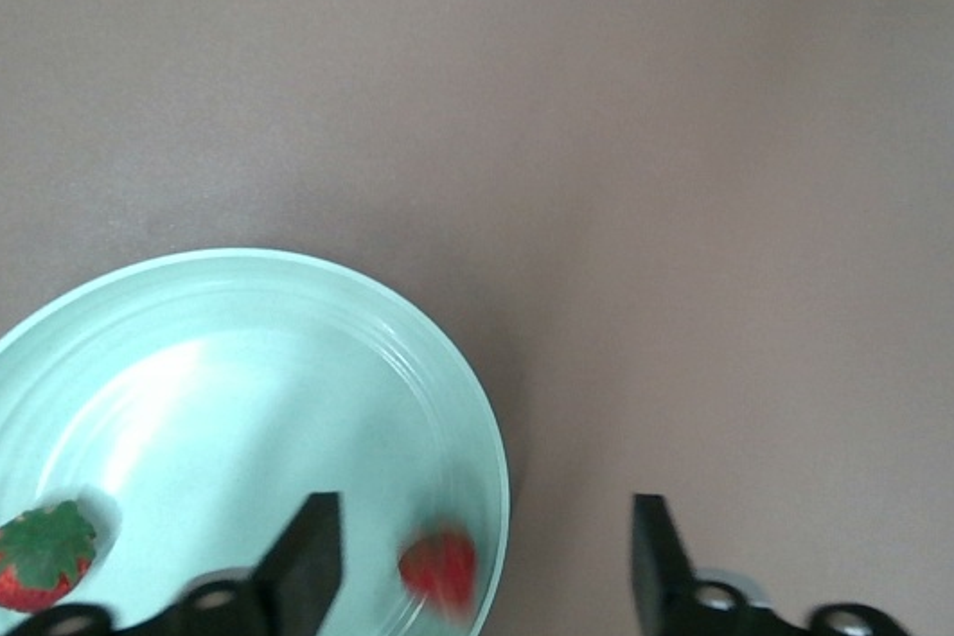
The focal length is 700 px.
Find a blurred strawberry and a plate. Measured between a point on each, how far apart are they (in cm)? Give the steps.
Blurred strawberry: at (435, 566), depth ~ 27.0 cm
Plate: at (220, 362), depth ~ 26.1 cm
Gap in the image plane ~ 11.4 cm
Depth gap = 27.0 - 26.1 = 0.9 cm
Distance = sqrt(gap in the image plane**2 + depth gap**2) = sqrt(11.4**2 + 0.9**2) = 11.4 cm
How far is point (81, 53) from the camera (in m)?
0.26
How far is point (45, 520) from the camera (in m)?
0.23
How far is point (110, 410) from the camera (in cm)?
24.8
